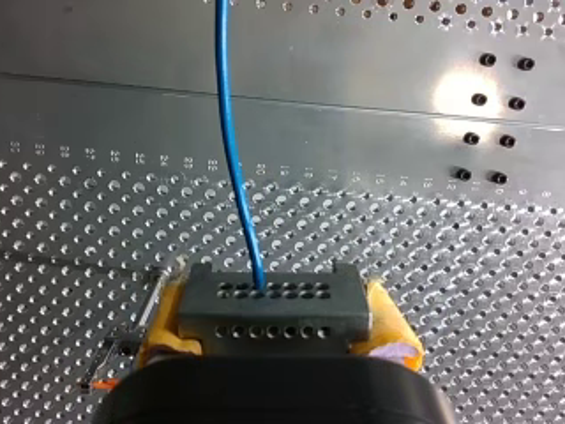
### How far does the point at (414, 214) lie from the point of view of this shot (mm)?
The range from the camera to the point at (414, 214) is 456 millimetres.

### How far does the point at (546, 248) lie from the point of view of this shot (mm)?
The range from the camera to the point at (546, 248) is 469 millimetres.

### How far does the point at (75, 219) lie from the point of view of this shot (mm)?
The range from the camera to the point at (75, 219) is 446 millimetres.

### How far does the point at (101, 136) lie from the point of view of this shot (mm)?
The range from the camera to the point at (101, 136) is 427 millimetres.

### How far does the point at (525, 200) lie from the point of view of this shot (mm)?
The range from the camera to the point at (525, 200) is 456 millimetres.

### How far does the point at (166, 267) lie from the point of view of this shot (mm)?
The range from the camera to the point at (166, 267) is 461 millimetres.

